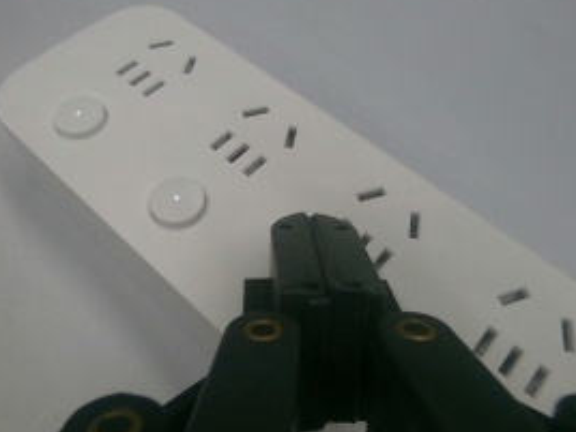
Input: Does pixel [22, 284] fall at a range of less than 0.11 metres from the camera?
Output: No.
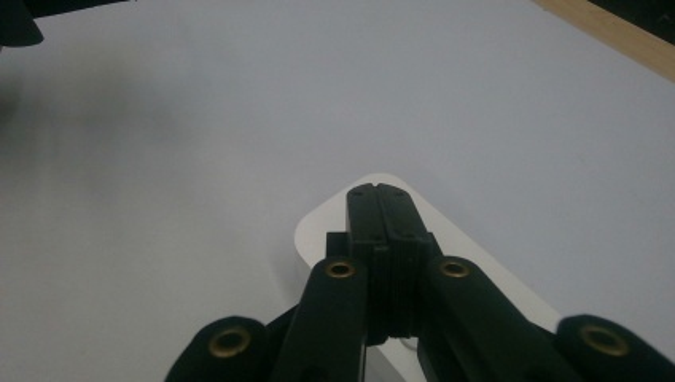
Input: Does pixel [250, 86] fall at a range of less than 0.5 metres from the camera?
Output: Yes.
